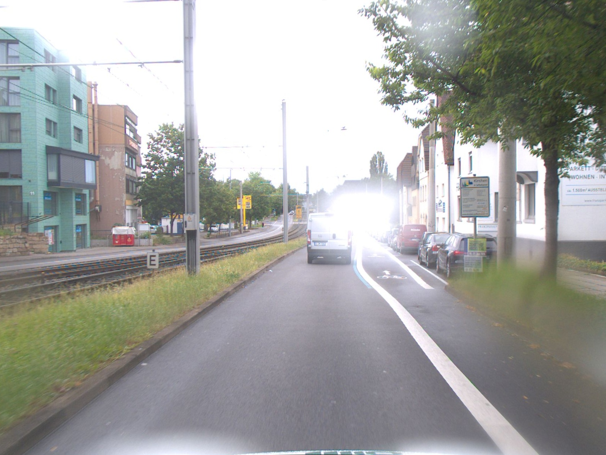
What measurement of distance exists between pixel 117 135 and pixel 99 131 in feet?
6.99

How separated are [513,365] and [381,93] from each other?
21.4 ft

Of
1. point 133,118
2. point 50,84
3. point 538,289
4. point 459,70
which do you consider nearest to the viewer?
point 459,70

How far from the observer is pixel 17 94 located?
168 feet

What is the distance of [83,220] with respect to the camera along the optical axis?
62.1 m

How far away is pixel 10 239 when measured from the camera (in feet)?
130

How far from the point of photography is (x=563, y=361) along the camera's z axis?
7335 millimetres

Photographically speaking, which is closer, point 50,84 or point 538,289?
point 538,289

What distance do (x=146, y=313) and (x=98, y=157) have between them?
230 feet

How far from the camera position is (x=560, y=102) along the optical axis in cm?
968

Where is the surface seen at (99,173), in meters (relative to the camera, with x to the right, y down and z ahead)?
(-24.56, -6.20, 74.65)

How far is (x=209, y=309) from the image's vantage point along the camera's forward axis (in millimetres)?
10941

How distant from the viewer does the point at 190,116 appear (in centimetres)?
1672

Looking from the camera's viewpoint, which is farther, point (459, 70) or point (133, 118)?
point (133, 118)

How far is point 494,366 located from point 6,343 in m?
5.59

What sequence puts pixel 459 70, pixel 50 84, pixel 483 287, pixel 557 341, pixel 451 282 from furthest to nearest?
pixel 50 84 → pixel 451 282 → pixel 483 287 → pixel 459 70 → pixel 557 341

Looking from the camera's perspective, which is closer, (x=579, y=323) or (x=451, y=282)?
(x=579, y=323)

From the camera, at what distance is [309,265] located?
2665 centimetres

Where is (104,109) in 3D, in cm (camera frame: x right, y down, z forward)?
(-2410, -1360, 7494)

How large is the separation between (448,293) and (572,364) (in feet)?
27.6

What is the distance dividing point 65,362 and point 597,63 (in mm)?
7449

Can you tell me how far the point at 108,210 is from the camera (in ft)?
247

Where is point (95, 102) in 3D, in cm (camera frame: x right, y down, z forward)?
(-2483, -1421, 7403)
